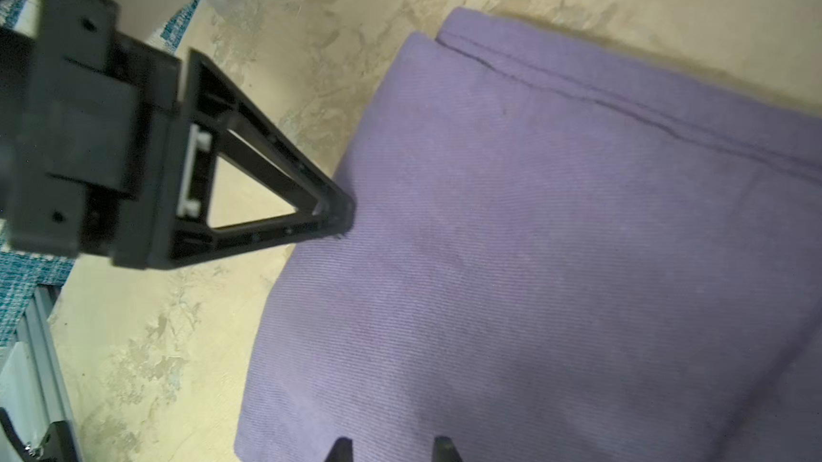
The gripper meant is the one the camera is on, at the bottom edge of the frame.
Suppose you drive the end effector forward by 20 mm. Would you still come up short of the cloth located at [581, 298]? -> Yes.
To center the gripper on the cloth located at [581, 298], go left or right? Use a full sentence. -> In this image, the cloth located at [581, 298] sits on the gripper's right.
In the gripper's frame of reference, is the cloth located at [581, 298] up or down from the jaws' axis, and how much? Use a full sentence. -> Seen from the wrist camera, the cloth located at [581, 298] sits off the gripper axis vertically, at 27 mm up.
